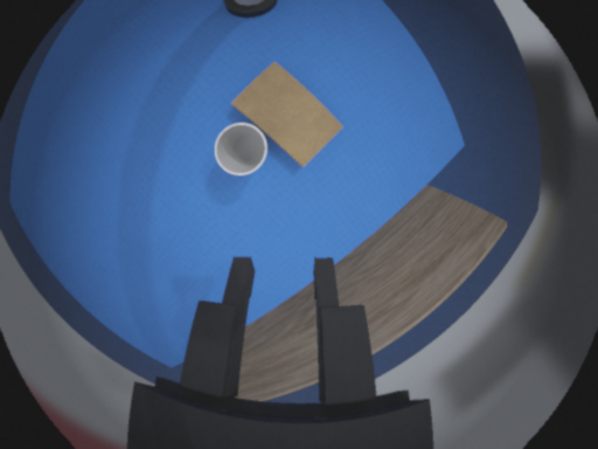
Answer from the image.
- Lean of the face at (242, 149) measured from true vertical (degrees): 89 degrees
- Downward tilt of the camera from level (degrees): 64 degrees
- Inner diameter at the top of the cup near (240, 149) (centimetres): 6 centimeters
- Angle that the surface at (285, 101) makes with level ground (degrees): 0 degrees
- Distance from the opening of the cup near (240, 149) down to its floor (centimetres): 8 centimeters
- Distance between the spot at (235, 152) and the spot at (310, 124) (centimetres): 12 centimeters
